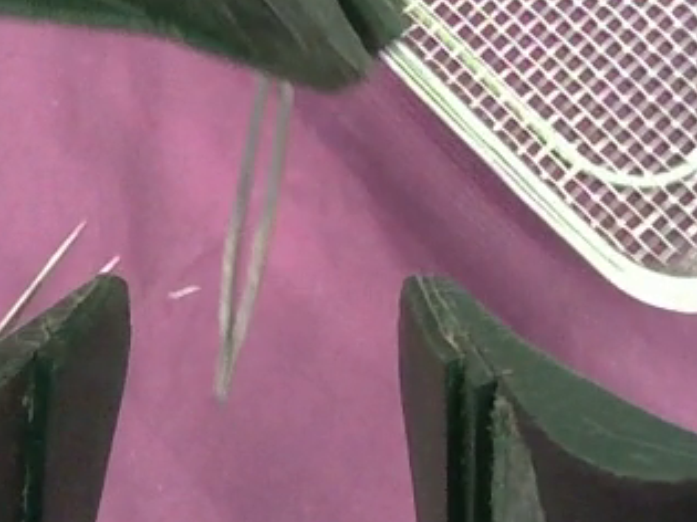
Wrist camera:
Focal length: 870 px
- 3D distance between point (361, 109) and point (222, 16) (cm): 16.6
- lens-to-point (222, 16) distance (cm): 10.6
- farthest of point (339, 485) and point (483, 379): point (339, 485)
- proximity winner point (313, 184) vs point (417, 343): point (417, 343)
- point (361, 109) distance from viewpoint (cm): 27.0
- point (496, 262) distance from lens (cm): 26.3
- point (483, 379) distance from point (496, 262) (cm): 17.0
